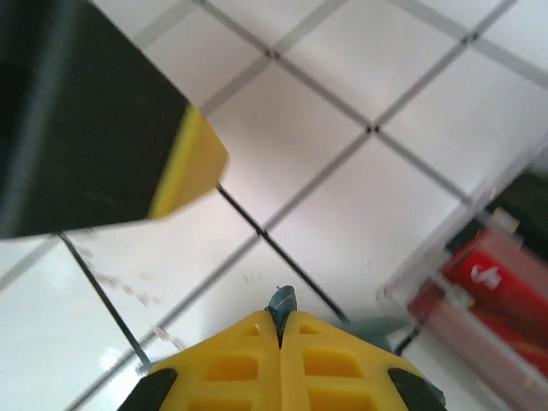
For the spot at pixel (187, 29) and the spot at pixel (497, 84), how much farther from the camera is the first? about 6.0 centimetres
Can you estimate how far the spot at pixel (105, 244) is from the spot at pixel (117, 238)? about 0.9 centimetres
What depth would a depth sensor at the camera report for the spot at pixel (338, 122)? about 23.0 centimetres
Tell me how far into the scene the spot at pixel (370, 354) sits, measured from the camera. about 6.7 centimetres
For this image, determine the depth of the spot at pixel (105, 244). about 22.5 centimetres
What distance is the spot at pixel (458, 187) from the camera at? about 20.3 centimetres
